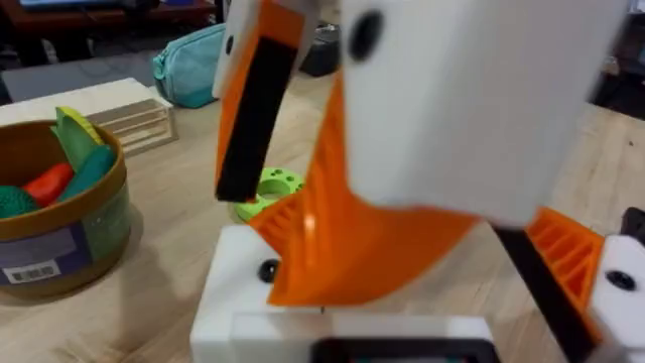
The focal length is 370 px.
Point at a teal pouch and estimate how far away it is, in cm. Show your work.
Position in the image: (184, 65)
Edges: (178, 105), (190, 34)
Apparent span = sqrt((190 - 178)**2 + (105 - 34)**2) = 72 px
Real span ~ 11.2 cm
Distance from the camera = focal length * real span / apparent span = 370 * 11.2 / 72 = 57.6 cm
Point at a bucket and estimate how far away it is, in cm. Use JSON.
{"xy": [63, 241], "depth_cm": 27.1}
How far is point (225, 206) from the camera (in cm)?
41.6
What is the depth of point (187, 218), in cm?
39.4
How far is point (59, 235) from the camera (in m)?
0.267
